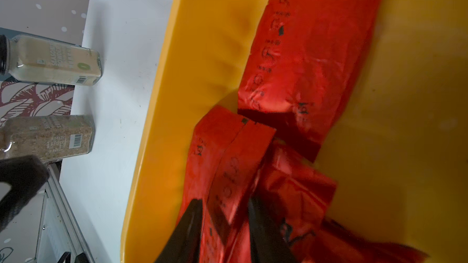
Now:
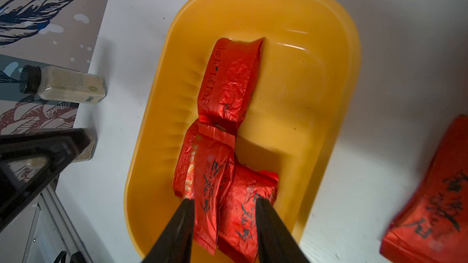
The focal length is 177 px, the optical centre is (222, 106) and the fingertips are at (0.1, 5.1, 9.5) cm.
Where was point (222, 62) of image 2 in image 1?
[293, 19]
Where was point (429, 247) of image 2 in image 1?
out of view
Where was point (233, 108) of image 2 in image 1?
[317, 110]
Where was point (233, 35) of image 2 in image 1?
out of view
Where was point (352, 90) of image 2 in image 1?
out of view
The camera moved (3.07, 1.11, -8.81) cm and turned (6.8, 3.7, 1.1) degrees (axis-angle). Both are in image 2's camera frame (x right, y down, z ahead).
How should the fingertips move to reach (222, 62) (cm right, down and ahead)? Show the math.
In image 1: (293, 19)
Lens distortion: small
Corrected for the turn = (293, 19) rotated by (-6.8, -3.7, -1.1) degrees = (276, 44)
Shift in x = 276 - 222 = 54 px
Pixels from centre = 276 - 222 = 54 px
Depth = (focal length * move right - pixels from centre * move ahead) / shift = (177 * 3.07 - 54 * (-8.81)) / 54 = (543.39 - (-475.74)) / 54 = 1019.13 / 54 = 18.9 cm
Right of the camera ~ 0.0 cm
Down from the camera ~ -4.3 cm
Offset = (right, down, depth) - fingertips = (0.0, -4.3, 18.9) - (0.1, 5.1, 9.5) = (-0.1, -9.4, 9.4) cm
Between the fingers? no
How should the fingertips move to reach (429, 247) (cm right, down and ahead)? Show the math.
In image 1: out of view, so can't triangulate
Depth ~ 11.7 cm
Right of the camera ~ 13.7 cm
Down from the camera ~ 8.7 cm
Offset = (right, down, depth) - fingertips = (13.7, 8.7, 11.7) - (0.1, 5.1, 9.5) = (13.6, 3.6, 2.2) cm
Between the fingers? no
